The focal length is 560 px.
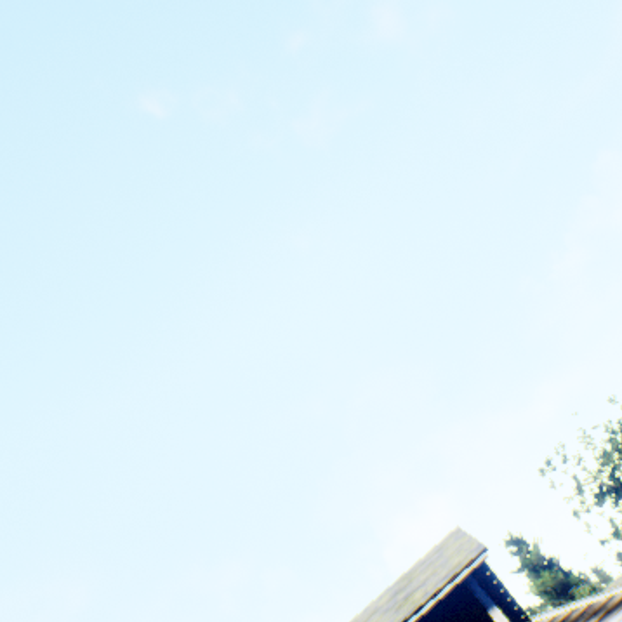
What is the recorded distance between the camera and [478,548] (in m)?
11.4

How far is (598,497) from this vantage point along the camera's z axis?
41890mm

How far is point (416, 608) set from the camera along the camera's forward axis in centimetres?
1097

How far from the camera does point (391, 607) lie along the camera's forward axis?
13.2 metres

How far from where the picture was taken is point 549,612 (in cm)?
2354

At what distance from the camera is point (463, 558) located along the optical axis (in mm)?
11743

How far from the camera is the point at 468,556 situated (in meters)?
11.5

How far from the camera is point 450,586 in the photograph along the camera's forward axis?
1103 cm

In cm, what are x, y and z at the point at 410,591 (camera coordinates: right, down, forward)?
(234, 656, 1308)

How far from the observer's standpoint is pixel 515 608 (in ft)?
62.4
